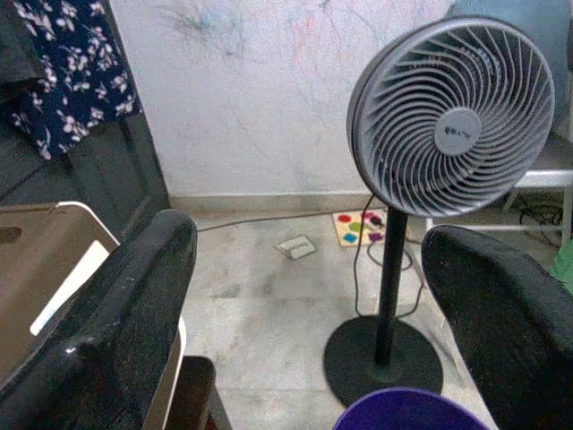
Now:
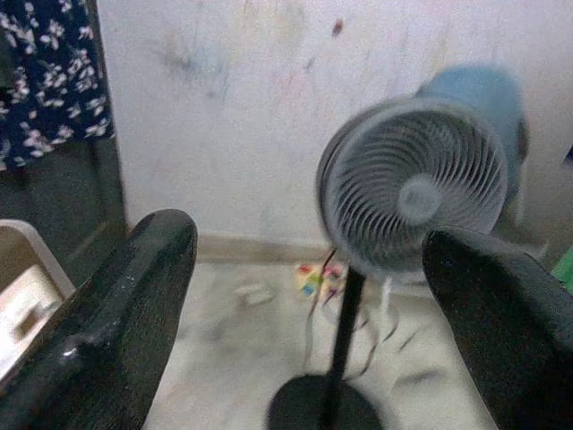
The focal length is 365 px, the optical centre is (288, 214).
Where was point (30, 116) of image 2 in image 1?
[63, 103]
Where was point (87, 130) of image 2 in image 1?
[116, 108]
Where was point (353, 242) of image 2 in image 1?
[390, 185]
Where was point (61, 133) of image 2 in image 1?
[93, 115]
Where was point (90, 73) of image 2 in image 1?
[109, 50]
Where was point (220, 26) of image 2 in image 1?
out of view
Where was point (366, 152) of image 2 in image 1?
[396, 89]
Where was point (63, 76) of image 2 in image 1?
[84, 58]
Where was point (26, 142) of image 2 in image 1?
[64, 129]
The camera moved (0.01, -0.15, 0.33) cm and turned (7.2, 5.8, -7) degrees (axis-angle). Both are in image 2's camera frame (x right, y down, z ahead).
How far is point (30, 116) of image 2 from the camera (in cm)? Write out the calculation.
Match in image 1: (63, 103)
Lens distortion: small
Corrected for the turn = (63, 103) rotated by (-7.2, -5.8, 7) degrees = (31, 116)
Disparity in x = 31 − 30 = 1 px, too small to triangulate
Depth by eye ≈ 79.9 cm
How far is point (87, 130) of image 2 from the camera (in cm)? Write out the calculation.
Match in image 1: (116, 108)
Lens distortion: small
Corrected for the turn = (116, 108) rotated by (-7.2, -5.8, 7) degrees = (87, 129)
Disparity in y = 129 − 130 = -1 px, too small to triangulate
Depth by eye ≈ 98.6 cm
